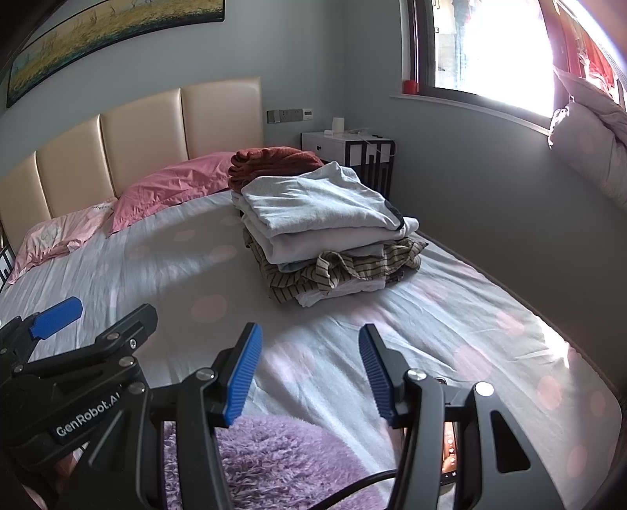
Query: Report the point-to-point distance between the surface at 308,143 and the surface at 503,243. In meters, please.
Result: 1.307 m.
Query: Give the 3D distance separating the surface at 235,99 and the surface at 126,245. In meters, please.
Result: 0.973 m.
Query: What's the depth of the surface at 262,388 in this frame? In meters, please.
Result: 0.287 m.
Query: Tell me the distance between the camera and the surface at 278,143. In meters, please.
Result: 1.438 m.
Query: Quick one: depth of the surface at 329,387? In meters, please.
Result: 0.286 m.
